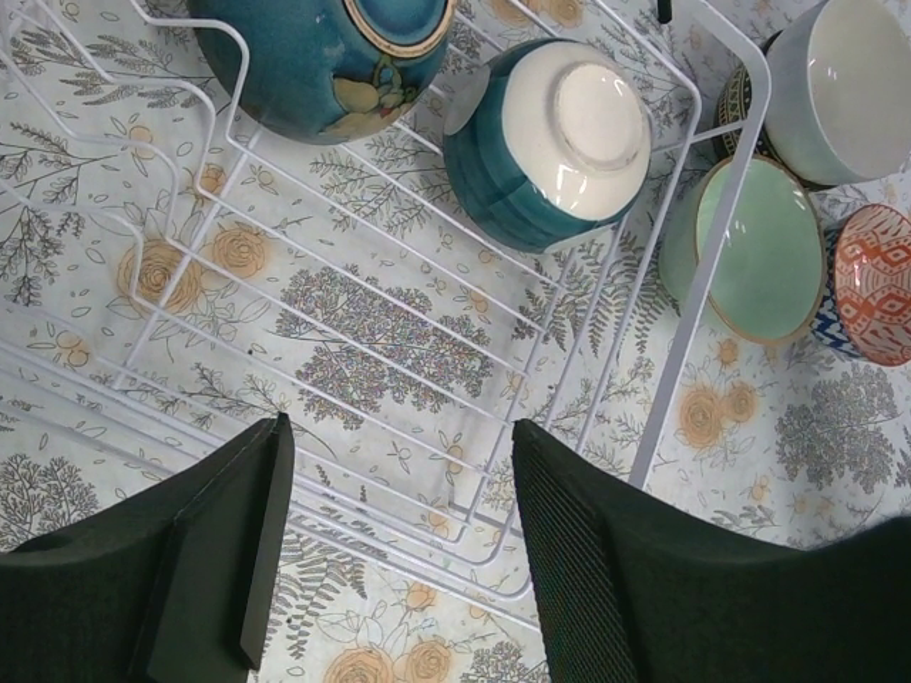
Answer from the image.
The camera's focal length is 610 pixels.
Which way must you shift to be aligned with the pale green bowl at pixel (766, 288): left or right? right
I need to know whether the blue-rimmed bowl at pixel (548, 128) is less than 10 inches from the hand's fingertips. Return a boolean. true
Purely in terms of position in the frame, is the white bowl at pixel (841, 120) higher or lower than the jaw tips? higher
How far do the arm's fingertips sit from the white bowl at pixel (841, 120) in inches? approx. 16 inches
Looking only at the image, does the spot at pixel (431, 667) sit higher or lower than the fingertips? lower
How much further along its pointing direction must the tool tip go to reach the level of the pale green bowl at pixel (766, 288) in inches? approx. 8 inches
